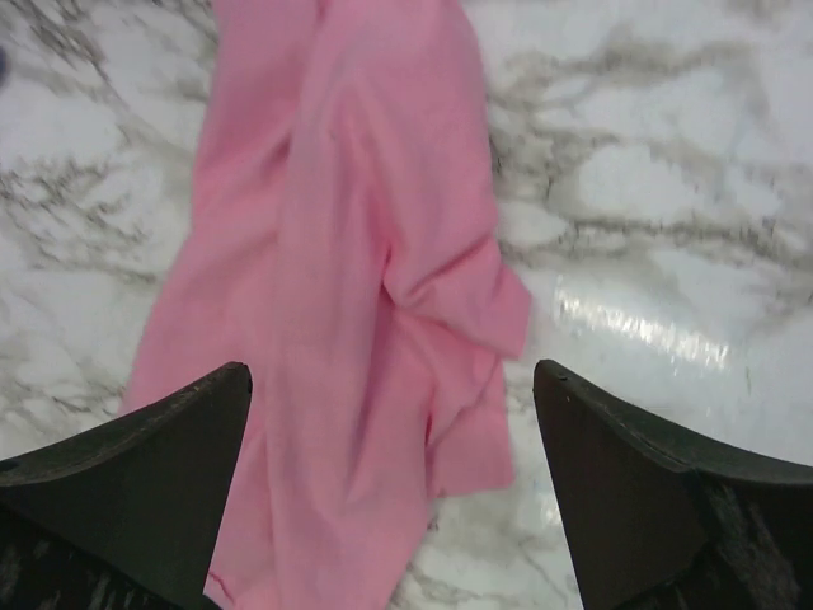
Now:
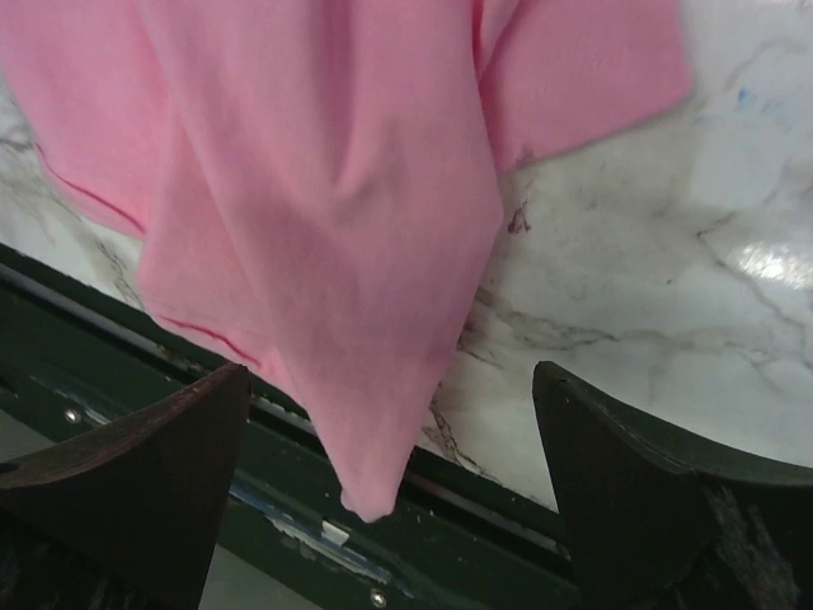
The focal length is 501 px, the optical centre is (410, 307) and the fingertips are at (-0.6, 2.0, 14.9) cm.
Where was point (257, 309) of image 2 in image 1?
[259, 561]
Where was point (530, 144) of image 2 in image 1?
[444, 488]
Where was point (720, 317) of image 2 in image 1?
[529, 588]
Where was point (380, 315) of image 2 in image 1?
[350, 570]
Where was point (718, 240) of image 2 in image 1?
[528, 548]
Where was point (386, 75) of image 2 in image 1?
[382, 448]
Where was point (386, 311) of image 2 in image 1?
[354, 567]
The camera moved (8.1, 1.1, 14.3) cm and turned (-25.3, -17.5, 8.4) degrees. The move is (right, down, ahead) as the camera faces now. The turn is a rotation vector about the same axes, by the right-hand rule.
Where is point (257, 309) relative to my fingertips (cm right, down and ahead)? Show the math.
Match in image 1: (259, 561)
Lens distortion: small
Corrected for the turn = (259, 561) rotated by (25.3, 17.5, -8.4) degrees = (444, 322)
Disparity in x = 444 - 257 = 187 px
Pixels from centre = 444 - 410 = 34 px
Depth = (focal length * move right - pixels from centre * move ahead) / disparity = (501 * 8.1 - 34 * 14.3) / 187 = (4058.1 - 486.2) / 187 = 3571.9 / 187 = 19.1 cm
Right of the camera = (x - centre x) * depth / focal length = (257 - 410) * 19.1 / 501 = -5.8 cm
Down from the camera = (y - centre y) * depth / focal length = (309 - 307) * 19.1 / 501 = 0.1 cm
Offset = (right, down, depth) - fingertips = (-5.8, 0.1, 19.1) - (-0.6, 2.0, 14.9) = (-5.2, -1.9, 4.2) cm
Would the fingertips close on that exact spot? no
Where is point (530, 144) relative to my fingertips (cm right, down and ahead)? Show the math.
Match in image 1: (444, 488)
Lens distortion: small
Corrected for the turn = (444, 488) rotated by (25.3, 17.5, -8.4) degrees = (612, 244)
Disparity in y = 244 - 144 = 100 px
Pixels from centre = 244 - 307 = -63 px
Depth = (focal length * move down - pixels from centre * move ahead) / disparity = (501 * 1.1 - (-63) * 14.3) / 100 = (551.1 - (-900.9)) / 100 = 1452 / 100 = 14.5 cm
Right of the camera = (x - centre x) * depth / focal length = (530 - 410) * 14.5 / 501 = 3.5 cm
Down from the camera = (y - centre y) * depth / focal length = (144 - 307) * 14.5 / 501 = -4.7 cm
Offset = (right, down, depth) - fingertips = (3.5, -4.7, 14.5) - (-0.6, 2.0, 14.9) = (4.1, -6.7, -0.4) cm
Would the fingertips close on that exact spot? no
